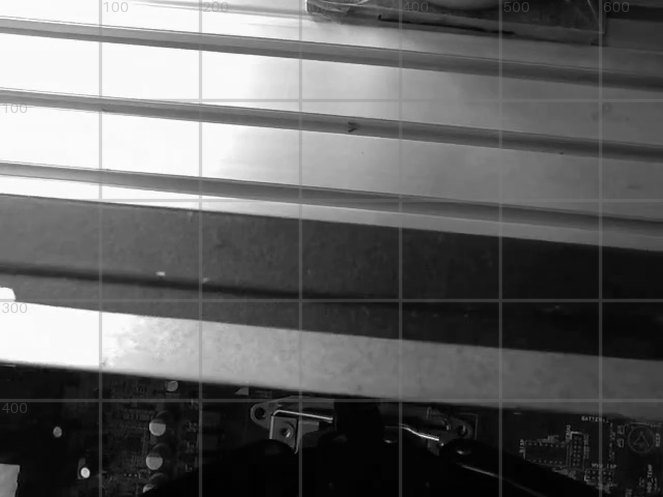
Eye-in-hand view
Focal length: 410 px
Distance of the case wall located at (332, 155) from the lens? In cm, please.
approx. 22.0 centimetres
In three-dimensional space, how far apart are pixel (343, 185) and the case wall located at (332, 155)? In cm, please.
approx. 1.8 centimetres
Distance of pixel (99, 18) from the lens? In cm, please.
approx. 22.3 centimetres
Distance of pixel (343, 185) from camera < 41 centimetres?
yes
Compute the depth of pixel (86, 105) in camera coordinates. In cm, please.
approx. 22.3 centimetres
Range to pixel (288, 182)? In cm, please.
approx. 21.8 centimetres
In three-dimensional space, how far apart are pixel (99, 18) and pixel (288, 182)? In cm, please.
approx. 13.9 centimetres
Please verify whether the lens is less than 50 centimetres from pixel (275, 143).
yes
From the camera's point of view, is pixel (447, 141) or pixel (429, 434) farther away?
pixel (447, 141)
